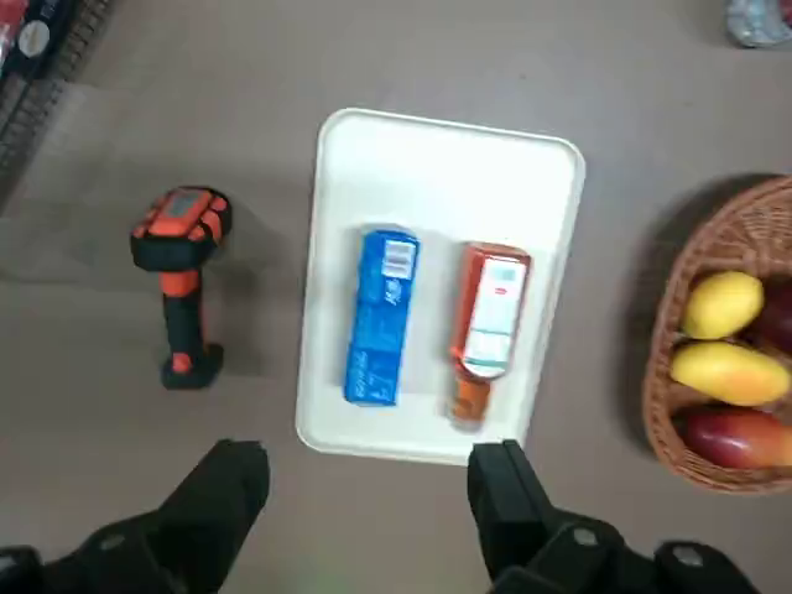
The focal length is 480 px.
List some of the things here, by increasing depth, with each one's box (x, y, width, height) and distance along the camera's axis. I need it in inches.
- orange black barcode scanner: [130, 187, 103, 202], 16.1 in
- blue box: [344, 229, 76, 177], 17.7 in
- orange bottle: [450, 243, 81, 185], 17.8 in
- gray wire basket: [0, 0, 115, 212], 17.9 in
- yellow mango: [682, 271, 82, 69], 18.5 in
- white tray: [296, 109, 288, 355], 19.1 in
- yellow mango: [671, 342, 121, 64], 19.4 in
- brown wicker basket: [644, 177, 148, 317], 19.5 in
- red mango: [681, 407, 111, 62], 20.0 in

